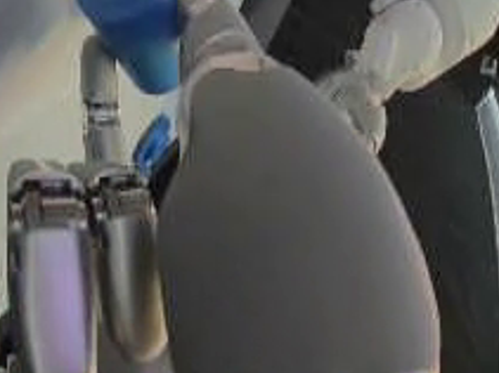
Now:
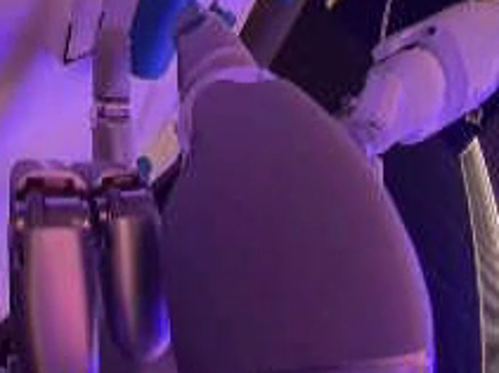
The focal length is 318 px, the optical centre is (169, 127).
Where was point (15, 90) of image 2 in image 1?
[59, 51]
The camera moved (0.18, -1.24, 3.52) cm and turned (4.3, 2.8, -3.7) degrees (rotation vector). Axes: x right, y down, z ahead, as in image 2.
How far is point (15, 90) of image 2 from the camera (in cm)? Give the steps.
Same point in image 1: (59, 51)
Lens distortion: too large to triangulate
Depth ≈ 13.5 cm
